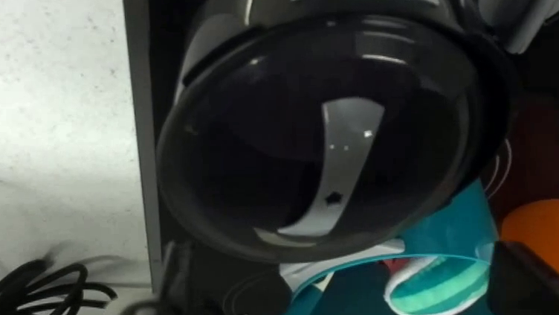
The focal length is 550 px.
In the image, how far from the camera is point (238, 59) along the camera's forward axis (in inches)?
5.87

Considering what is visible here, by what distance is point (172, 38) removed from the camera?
9.93 inches

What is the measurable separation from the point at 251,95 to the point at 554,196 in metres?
0.274

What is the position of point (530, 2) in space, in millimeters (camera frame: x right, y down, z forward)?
(96, -59, 224)

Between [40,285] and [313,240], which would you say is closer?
[313,240]

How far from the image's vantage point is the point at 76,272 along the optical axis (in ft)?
1.439

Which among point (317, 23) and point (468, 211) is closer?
point (317, 23)

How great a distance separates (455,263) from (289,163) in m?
0.114

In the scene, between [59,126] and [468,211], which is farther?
[59,126]

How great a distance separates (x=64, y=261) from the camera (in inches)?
16.89

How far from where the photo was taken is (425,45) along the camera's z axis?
0.153 m

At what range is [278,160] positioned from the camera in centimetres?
17.2

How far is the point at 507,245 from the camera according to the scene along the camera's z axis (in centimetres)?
15.6

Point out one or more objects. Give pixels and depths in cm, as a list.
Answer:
- teal cup [459, 221]: 26.0 cm
- lid [255, 136]: 16.6 cm

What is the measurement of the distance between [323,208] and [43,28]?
0.530ft

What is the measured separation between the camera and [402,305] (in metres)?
0.242

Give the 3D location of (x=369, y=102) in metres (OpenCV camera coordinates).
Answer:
(0.025, -0.016, 0.160)
